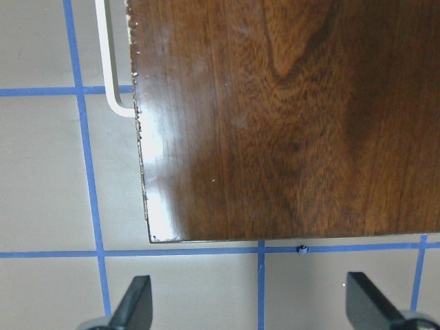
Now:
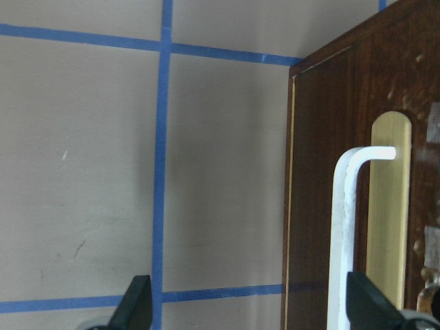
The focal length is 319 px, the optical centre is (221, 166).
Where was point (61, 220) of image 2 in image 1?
[5, 31]
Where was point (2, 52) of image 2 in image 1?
out of view
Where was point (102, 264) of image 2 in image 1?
[38, 64]
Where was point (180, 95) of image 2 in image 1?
out of view
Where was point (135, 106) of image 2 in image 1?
out of view
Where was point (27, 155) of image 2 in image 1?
out of view
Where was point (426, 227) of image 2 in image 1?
out of view
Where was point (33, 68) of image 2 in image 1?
out of view
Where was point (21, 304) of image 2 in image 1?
out of view
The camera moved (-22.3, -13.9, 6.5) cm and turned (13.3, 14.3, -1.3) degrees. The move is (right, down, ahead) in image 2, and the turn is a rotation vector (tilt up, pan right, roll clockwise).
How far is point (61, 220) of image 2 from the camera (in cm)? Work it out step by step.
Same point in image 1: (5, 31)
Lens distortion: small
Without the rotation = (5, 31) rotated by (-13.3, -14.3, 1.3) degrees = (-109, 85)
Parallax in x = -109 − 61 = -170 px
Pixels from centre = -109 − 221 = -330 px
Depth = (focal length × move right − pixels from centre × move ahead) / parallax = (319 × (-22.3) − (-330) × 6.5) / (-170) = (-7113.7 − (-2145)) / (-170) = -4968.7 / (-170) = 29.2 cm
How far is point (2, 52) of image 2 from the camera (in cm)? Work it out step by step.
Same point in image 1: out of view, so can't triangulate
Estimated depth ≈ 27.3 cm
